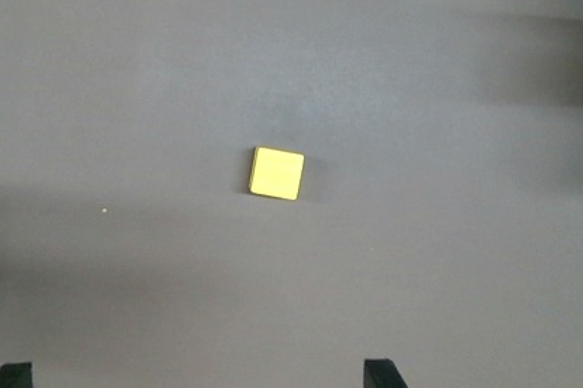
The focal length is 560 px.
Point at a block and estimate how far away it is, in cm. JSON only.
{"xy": [277, 174], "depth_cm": 59.5}
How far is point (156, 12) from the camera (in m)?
0.629
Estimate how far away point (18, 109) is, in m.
0.632
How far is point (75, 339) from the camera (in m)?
0.650
